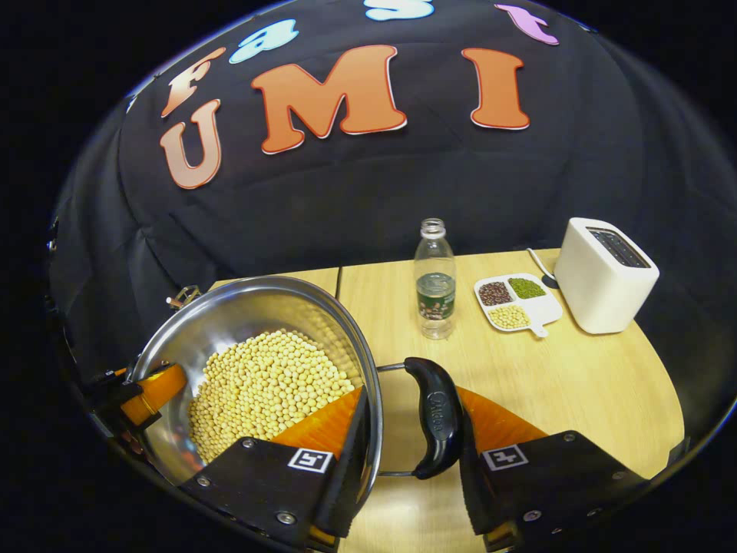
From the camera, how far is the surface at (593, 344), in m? About 0.233 m.
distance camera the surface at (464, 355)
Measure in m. About 0.289 m.
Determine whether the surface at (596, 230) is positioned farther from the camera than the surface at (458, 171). No.
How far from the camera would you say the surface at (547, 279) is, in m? About 0.374 m.
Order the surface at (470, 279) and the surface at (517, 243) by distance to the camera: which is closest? The surface at (470, 279).
